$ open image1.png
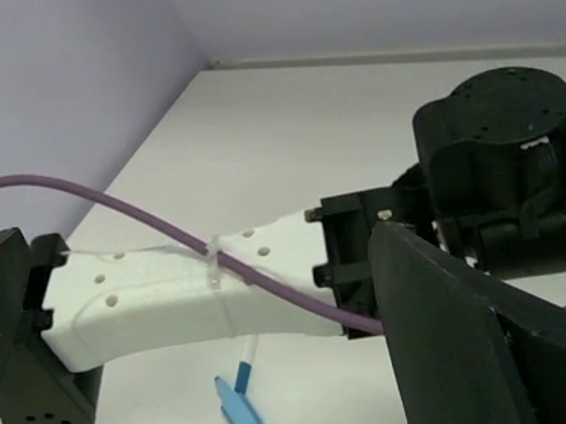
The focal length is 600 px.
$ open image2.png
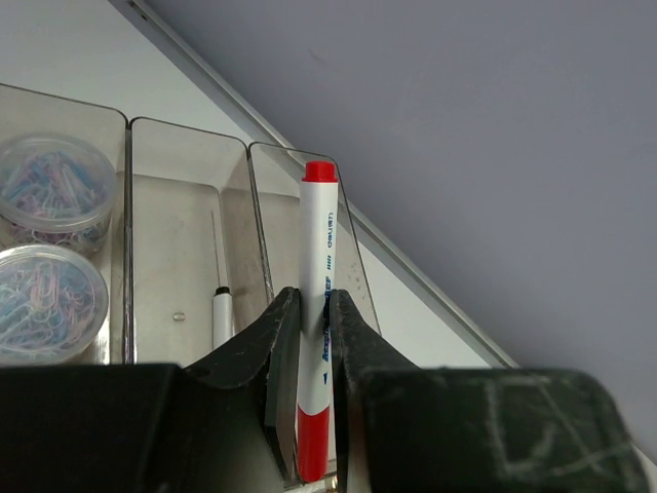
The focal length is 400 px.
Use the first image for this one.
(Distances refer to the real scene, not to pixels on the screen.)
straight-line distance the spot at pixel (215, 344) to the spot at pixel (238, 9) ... 0.593 m
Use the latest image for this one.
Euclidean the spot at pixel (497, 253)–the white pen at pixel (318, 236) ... 0.321 m
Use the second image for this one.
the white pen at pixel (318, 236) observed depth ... 0.137 m
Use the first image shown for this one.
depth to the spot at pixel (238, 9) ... 1.002 m
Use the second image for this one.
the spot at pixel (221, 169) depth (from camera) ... 0.317 m
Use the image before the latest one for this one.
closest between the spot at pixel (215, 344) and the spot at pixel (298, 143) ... the spot at pixel (215, 344)
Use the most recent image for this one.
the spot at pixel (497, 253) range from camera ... 0.407 m
